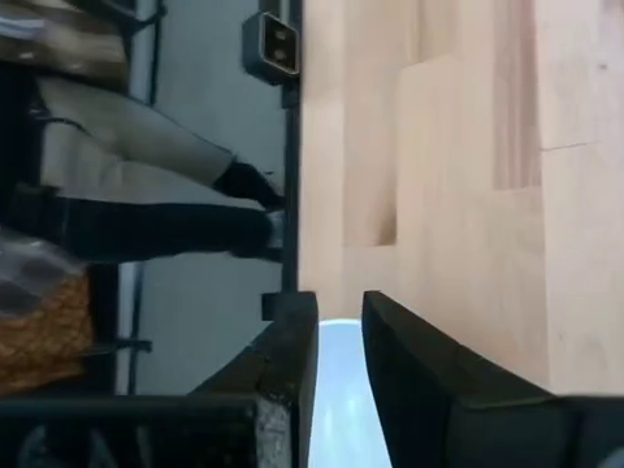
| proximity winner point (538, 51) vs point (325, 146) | point (538, 51) |
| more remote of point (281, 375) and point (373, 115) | point (373, 115) |
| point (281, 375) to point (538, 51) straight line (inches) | 10.9 |
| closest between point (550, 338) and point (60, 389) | point (550, 338) |
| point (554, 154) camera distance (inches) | 9.8 |
